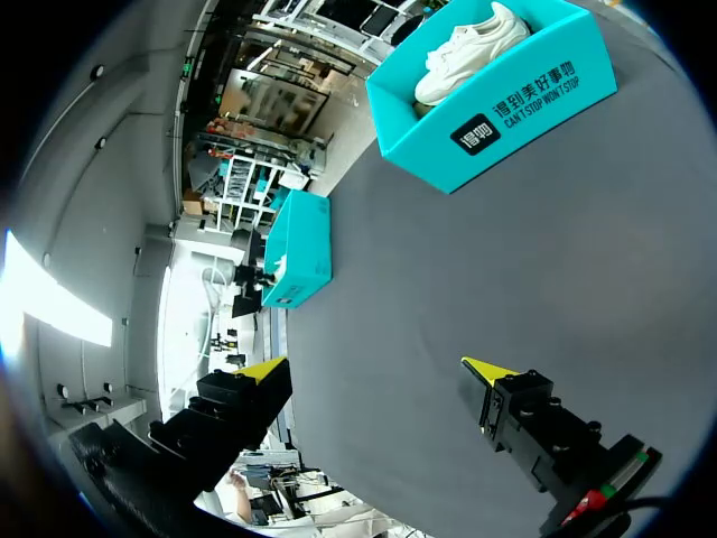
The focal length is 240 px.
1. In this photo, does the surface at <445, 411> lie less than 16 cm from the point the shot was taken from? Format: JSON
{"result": false}
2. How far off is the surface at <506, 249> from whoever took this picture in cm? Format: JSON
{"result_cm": 27.5}
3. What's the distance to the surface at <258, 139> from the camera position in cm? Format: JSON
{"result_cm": 261.7}
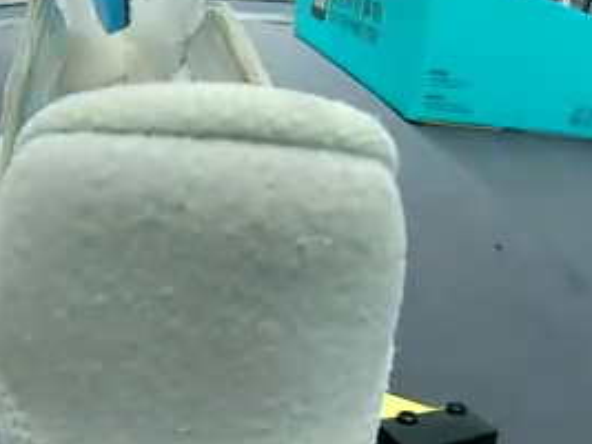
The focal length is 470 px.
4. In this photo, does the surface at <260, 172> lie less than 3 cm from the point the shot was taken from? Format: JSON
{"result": false}
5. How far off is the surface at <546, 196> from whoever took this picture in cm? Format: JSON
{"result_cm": 32.9}
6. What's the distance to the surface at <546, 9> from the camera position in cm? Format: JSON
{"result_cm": 38.0}
